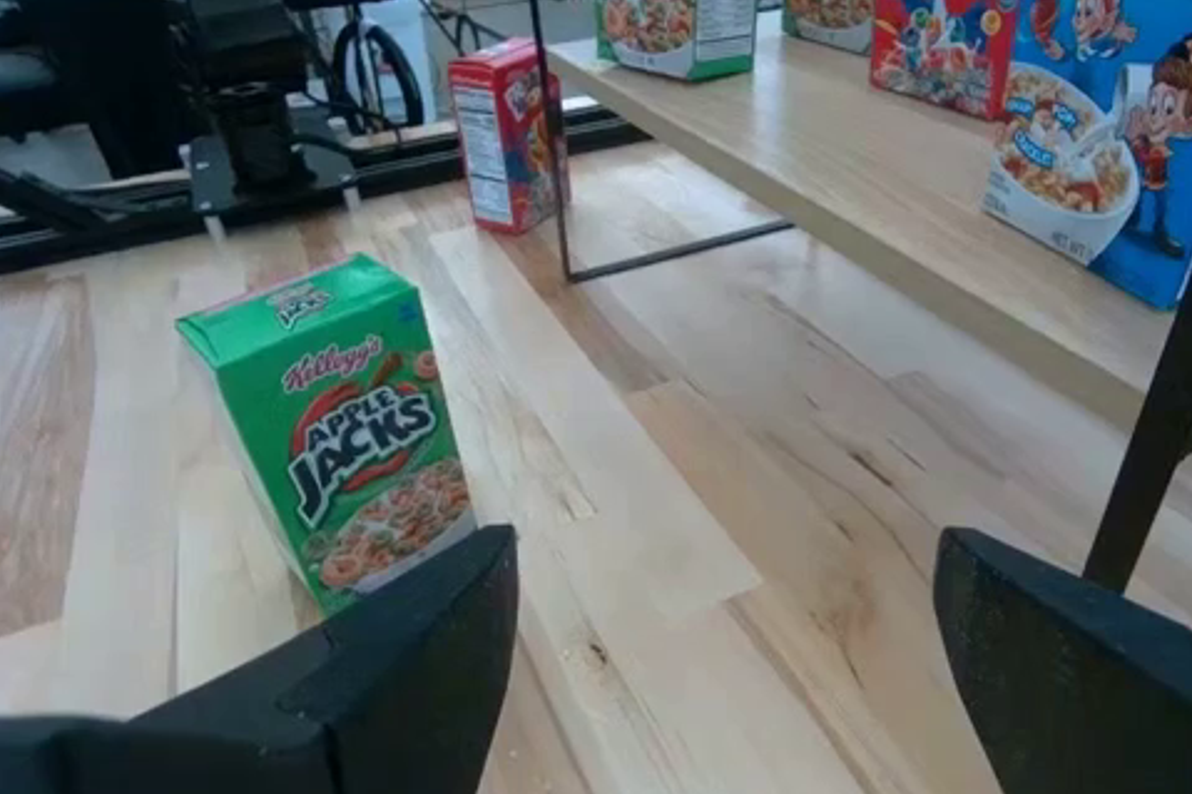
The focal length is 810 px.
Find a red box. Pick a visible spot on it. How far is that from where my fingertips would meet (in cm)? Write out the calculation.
Where the fingertips would meet: pixel (736, 564), depth ≈ 10.9 cm
Red box: pixel (506, 143), depth ≈ 56.6 cm
Ahead = object depth − fingertip depth = 56.6 − 10.9 = 45.7 cm
Right of the fingertips ≈ -11.8 cm
Down from the fingertips ≈ -21.9 cm
Straight-line distance = √(ahead² + right² + down²) = √(45.7² + (-11.8)² + (-21.9)²) = 52.0 cm
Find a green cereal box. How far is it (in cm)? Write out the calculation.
Position in the image: (312, 347)
Edge pixels: (247, 470), (439, 381)
Size in the image = √((439 − 247)² + (470 − 381)²) = 212 px
Real size ≈ 7.3 cm
Distance from the camera = focal length × real size / size in the image = 810 × 7.3 / 212 = 27.9 cm
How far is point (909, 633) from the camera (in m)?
0.30
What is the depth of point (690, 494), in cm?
37.1
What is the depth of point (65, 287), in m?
0.58
